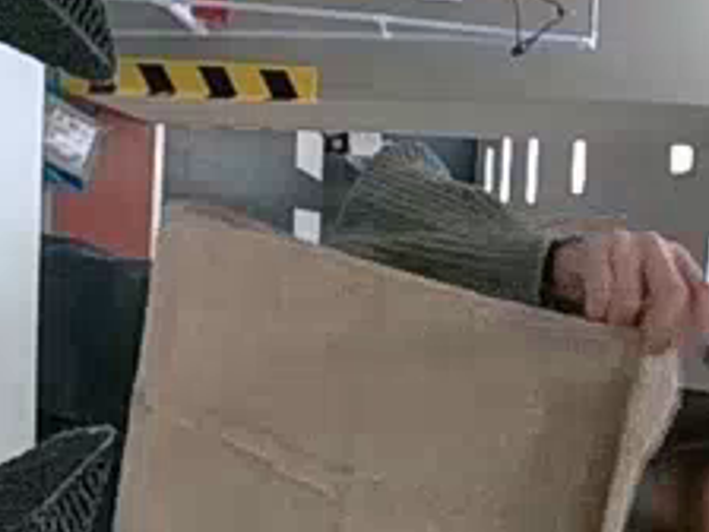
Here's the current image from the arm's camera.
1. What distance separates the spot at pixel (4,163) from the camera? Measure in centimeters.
It's roughly 49.8 cm from the lens.
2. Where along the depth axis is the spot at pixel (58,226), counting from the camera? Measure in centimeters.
Looks like 222.3 cm.
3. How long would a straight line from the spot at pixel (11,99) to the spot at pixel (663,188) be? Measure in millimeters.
Somewhere around 4355 mm.
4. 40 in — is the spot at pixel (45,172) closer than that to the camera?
no
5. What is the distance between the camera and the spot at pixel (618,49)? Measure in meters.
Approximately 1.970 m.
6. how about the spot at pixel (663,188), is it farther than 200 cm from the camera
yes
